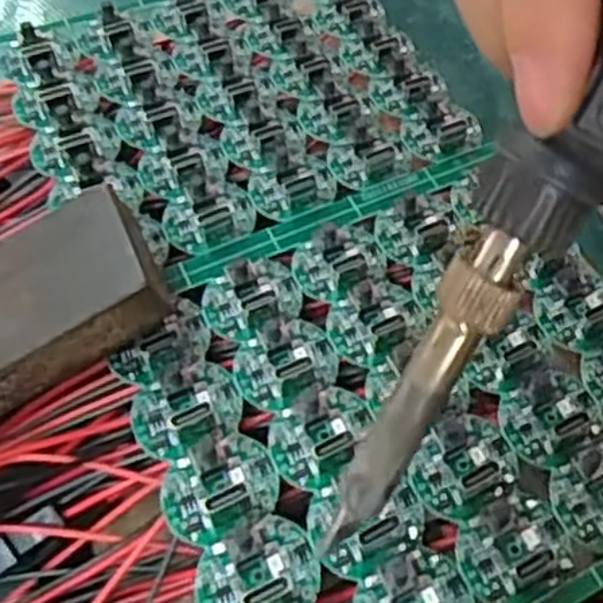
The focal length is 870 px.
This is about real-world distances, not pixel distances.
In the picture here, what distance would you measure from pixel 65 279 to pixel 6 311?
0.012 metres

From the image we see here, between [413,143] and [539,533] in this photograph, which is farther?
[413,143]

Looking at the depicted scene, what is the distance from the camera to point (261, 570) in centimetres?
17.3

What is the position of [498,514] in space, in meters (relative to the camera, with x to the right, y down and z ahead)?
(0.039, 0.041, 0.175)

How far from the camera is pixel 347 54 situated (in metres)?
0.247

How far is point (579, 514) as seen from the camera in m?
0.174

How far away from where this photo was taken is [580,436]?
0.183m

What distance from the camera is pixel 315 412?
0.619 ft

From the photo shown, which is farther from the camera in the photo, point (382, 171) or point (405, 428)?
point (382, 171)

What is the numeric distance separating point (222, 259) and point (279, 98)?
0.177 feet

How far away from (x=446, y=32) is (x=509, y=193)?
6.93 inches

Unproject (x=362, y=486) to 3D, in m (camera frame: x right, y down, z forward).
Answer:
(0.011, 0.030, 0.151)

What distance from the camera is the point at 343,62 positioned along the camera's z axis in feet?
0.805

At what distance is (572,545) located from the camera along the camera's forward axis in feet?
0.562

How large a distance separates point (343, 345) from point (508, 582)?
0.193 ft

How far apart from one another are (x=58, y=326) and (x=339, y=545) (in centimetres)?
6.9

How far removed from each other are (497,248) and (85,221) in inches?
3.67

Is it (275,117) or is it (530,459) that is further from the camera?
(275,117)

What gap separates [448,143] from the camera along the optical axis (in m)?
0.229

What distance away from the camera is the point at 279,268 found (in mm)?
208

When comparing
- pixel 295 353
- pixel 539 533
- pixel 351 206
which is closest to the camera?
pixel 539 533

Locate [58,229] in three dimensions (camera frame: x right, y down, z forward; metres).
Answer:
(-0.050, -0.016, 0.191)

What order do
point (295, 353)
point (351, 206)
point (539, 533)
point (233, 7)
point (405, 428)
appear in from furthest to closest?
point (233, 7) → point (351, 206) → point (295, 353) → point (539, 533) → point (405, 428)
